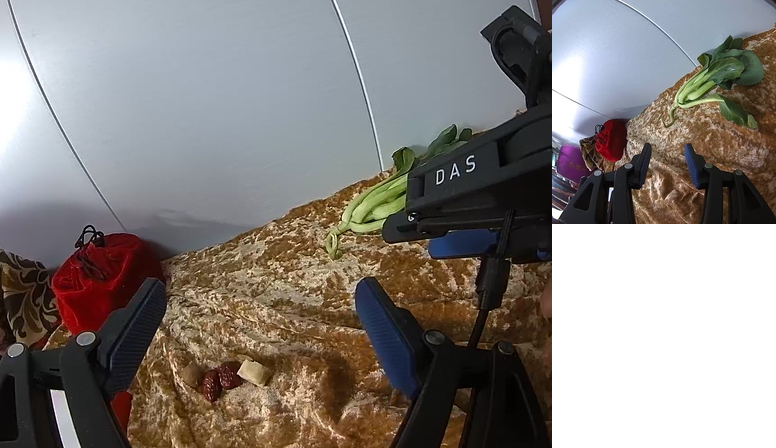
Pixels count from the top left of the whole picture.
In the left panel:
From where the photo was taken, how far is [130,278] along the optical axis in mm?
294

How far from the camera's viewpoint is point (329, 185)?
0.37 m

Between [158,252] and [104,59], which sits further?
[158,252]

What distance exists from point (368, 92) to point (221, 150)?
0.19 meters

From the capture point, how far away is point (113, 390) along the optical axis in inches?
2.34

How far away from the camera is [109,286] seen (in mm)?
272

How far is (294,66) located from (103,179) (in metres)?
0.29

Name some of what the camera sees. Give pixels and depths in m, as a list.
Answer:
- golden-brown cloth (282,270): 0.306 m
- pale block (256,372): 0.205 m

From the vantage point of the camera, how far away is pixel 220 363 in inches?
9.42

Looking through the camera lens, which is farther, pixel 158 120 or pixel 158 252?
pixel 158 252

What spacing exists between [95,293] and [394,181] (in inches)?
14.83

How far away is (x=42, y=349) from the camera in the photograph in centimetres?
28.5

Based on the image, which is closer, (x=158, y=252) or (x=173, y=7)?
(x=173, y=7)

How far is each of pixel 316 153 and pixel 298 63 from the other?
0.11m

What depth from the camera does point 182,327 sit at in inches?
11.22

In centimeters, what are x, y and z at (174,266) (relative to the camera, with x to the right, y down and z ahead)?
(-14.6, 6.4, 38.0)

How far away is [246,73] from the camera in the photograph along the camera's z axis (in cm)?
27.6

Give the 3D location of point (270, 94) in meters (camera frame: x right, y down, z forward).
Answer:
(-0.004, -0.147, 0.292)
